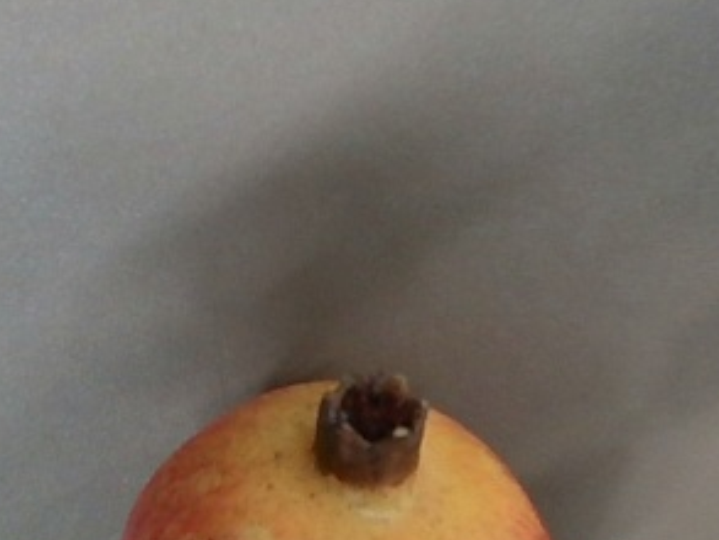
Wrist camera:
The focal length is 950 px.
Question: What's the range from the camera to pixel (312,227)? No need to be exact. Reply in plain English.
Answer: Pixel (312,227) has a depth from the camera of 18cm.

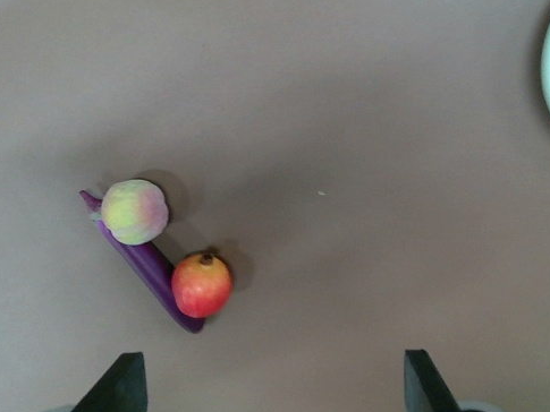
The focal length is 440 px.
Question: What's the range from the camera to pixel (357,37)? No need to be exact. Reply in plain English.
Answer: Pixel (357,37) has a depth from the camera of 45cm.

